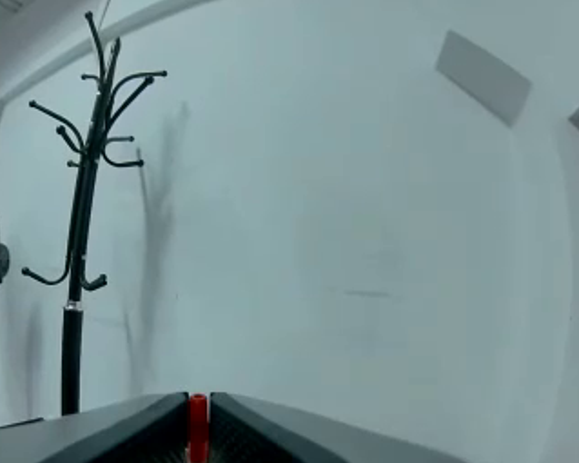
Please tell me the depth of the black coat stand at 82,222 as seen from the camera.
(a) 0.507 m
(b) 0.272 m
(c) 1.759 m
(d) 0.944 m
(a) 0.507 m
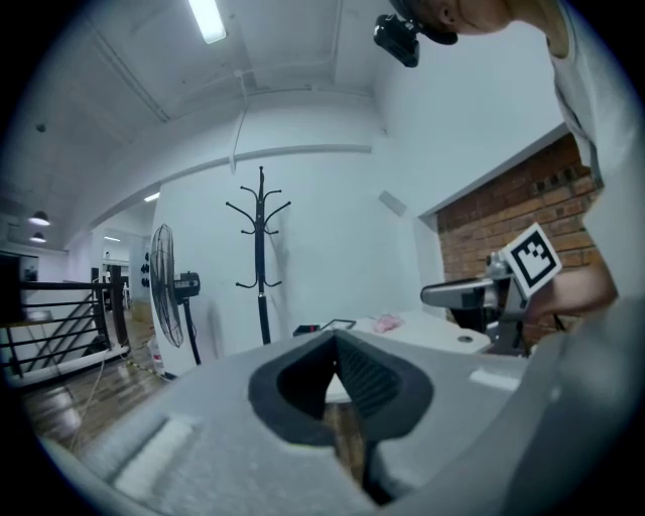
Please tell me the depth of the pen holder at 307,329 as seen from the camera.
(a) 0.250 m
(b) 0.116 m
(c) 0.054 m
(d) 0.537 m
(d) 0.537 m
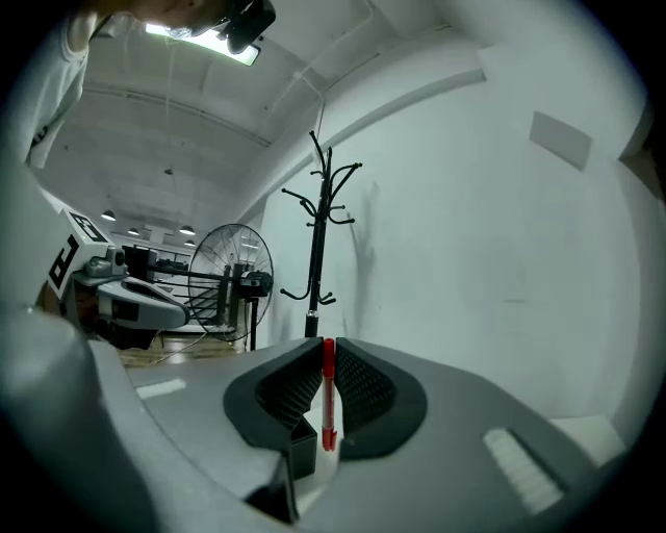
Please tell me the depth of point 255,144 as seen from the camera.
(a) 1.222 m
(b) 2.338 m
(b) 2.338 m
